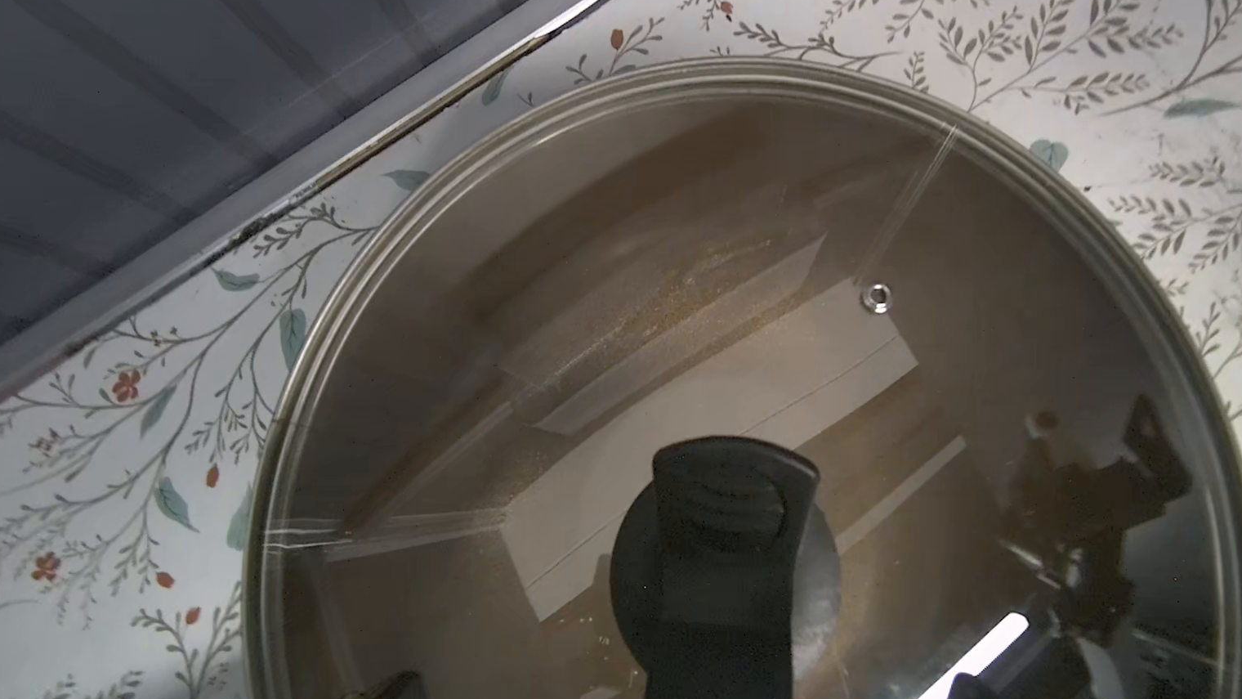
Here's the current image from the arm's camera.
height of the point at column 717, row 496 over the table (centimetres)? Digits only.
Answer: 14.8
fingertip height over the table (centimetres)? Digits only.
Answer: 16.4
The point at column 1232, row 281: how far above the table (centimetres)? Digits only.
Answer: 0.0
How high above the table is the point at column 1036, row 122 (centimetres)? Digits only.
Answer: 0.0
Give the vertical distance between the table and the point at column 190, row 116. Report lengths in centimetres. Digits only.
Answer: 2.6
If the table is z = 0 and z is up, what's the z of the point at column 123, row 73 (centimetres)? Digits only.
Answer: 5.7
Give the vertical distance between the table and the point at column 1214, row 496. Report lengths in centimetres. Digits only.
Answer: 8.9
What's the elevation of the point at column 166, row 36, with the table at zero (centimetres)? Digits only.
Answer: 6.0
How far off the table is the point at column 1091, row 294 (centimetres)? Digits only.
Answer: 8.6
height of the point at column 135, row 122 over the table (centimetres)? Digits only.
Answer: 3.7
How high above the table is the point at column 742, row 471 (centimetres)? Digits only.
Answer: 15.0
